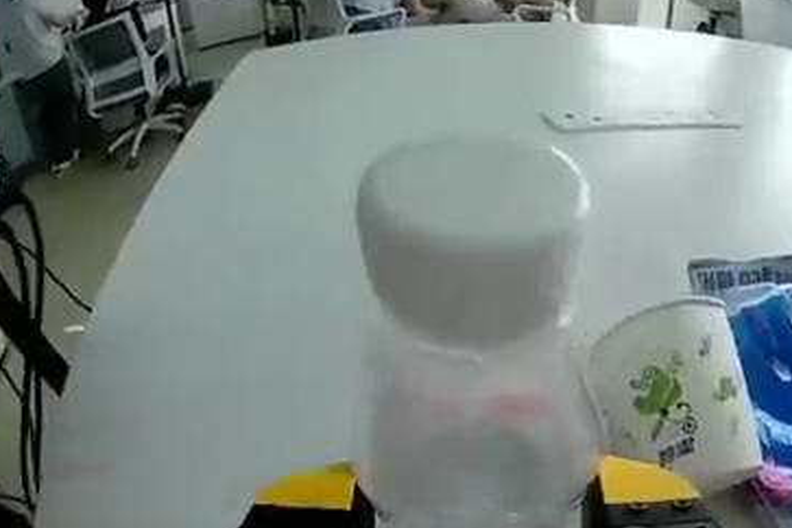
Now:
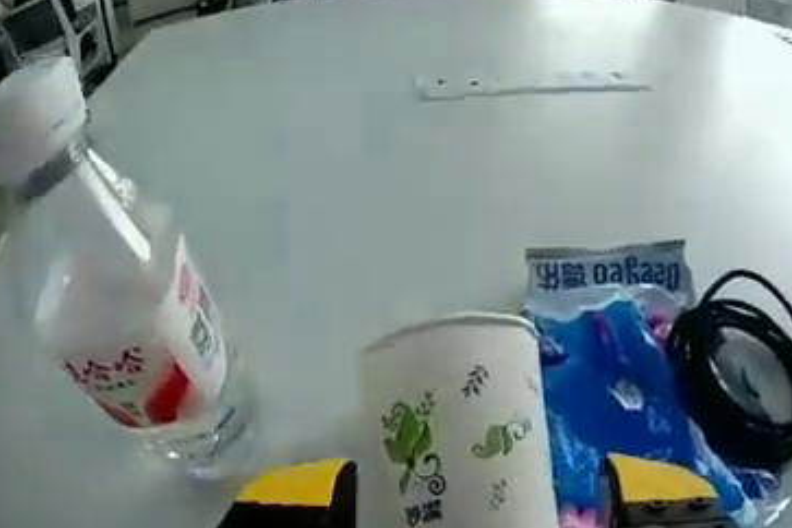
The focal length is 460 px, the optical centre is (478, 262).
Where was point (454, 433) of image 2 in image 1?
[699, 384]
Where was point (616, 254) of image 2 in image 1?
[754, 264]
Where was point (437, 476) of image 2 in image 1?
[689, 418]
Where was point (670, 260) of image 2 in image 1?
out of view
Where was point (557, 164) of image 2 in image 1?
[685, 192]
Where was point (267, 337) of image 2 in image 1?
hidden
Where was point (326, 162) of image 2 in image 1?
[484, 182]
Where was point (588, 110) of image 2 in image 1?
[697, 144]
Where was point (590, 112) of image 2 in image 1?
[700, 146]
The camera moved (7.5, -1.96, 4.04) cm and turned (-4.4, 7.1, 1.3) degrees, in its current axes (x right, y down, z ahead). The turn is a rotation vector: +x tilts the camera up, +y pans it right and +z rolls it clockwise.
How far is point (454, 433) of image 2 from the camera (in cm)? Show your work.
Match in image 1: (699, 384)
Lens distortion: too large to triangulate
Estimated depth ≈ 13.7 cm
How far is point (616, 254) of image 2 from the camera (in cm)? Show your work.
Match in image 1: (754, 264)
Lens distortion: too large to triangulate
Estimated depth ≈ 25.2 cm
